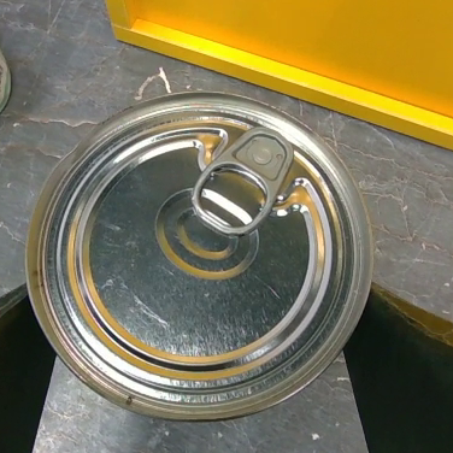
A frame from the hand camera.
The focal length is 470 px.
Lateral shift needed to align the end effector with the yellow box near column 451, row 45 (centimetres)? Just about 10.7 cm to the right.
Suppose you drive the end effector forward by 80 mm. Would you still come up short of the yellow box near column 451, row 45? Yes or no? Yes.
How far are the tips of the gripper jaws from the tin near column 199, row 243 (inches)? approx 1.5 in
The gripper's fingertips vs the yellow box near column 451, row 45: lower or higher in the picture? In the picture, the gripper's fingertips appear lower than the yellow box near column 451, row 45.
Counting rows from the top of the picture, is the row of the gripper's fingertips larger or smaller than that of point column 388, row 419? The row number is smaller for the gripper's fingertips.
